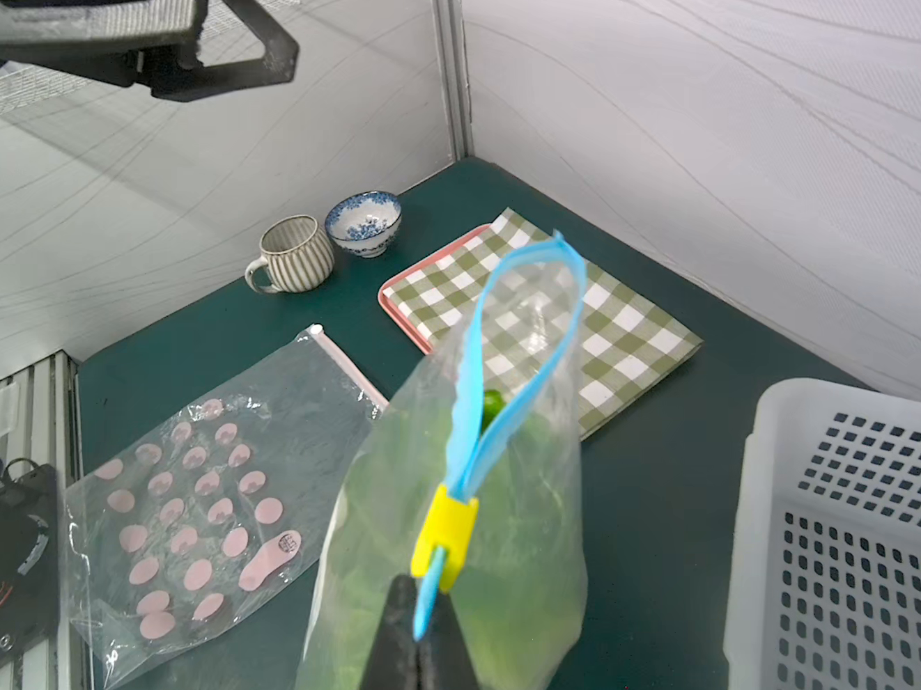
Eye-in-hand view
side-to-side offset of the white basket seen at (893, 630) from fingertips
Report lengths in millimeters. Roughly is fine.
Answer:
338 mm to the right
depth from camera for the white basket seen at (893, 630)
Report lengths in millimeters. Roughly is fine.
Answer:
328 mm
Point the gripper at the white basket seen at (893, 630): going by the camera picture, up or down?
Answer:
Down
